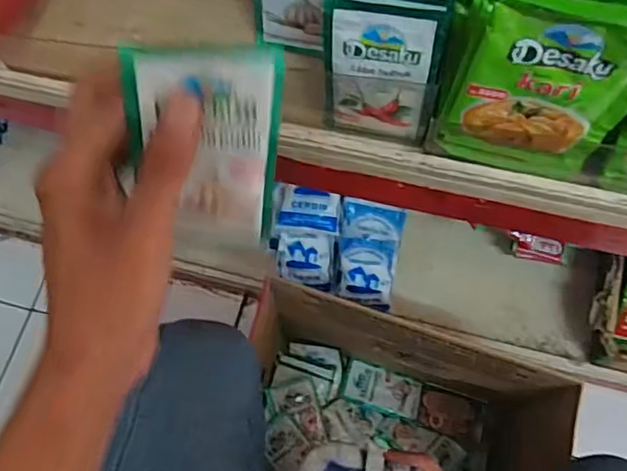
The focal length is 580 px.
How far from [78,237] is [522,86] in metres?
0.229

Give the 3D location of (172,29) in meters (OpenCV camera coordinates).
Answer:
(-0.105, -0.152, 0.429)

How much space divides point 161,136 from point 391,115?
0.165 meters

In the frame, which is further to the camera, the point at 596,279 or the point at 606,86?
the point at 596,279

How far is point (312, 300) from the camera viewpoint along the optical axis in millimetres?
597

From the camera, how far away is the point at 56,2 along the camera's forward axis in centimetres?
43.9

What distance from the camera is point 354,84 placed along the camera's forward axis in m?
0.342

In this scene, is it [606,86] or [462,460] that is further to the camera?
[462,460]

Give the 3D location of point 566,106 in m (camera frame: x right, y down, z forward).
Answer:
(0.133, -0.068, 0.307)

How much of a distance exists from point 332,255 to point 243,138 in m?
0.506

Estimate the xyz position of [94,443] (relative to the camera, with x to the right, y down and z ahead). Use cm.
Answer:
(-10.2, 9.7, 27.1)

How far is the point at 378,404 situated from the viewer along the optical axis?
0.772 metres

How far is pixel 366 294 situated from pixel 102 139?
0.530 metres

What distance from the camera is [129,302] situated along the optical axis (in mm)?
244

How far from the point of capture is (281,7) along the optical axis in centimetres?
38.9

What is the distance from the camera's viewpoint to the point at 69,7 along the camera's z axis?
439mm

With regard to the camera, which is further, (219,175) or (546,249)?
(546,249)

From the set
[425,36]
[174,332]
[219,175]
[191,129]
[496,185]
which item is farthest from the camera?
[174,332]

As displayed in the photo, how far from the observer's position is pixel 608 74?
28.4 cm

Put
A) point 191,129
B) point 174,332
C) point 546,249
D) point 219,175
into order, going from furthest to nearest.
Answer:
point 546,249, point 174,332, point 219,175, point 191,129

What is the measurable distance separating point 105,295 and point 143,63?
0.095 m

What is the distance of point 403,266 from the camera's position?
0.802 m

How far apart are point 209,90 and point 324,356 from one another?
59.7 cm
